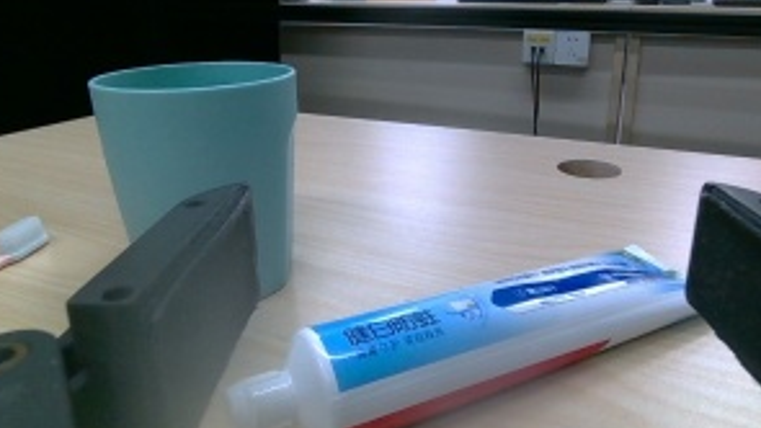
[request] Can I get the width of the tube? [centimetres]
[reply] 3.6 centimeters
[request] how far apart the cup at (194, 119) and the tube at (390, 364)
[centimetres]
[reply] 11.8 centimeters
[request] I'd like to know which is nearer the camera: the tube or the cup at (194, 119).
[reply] The tube
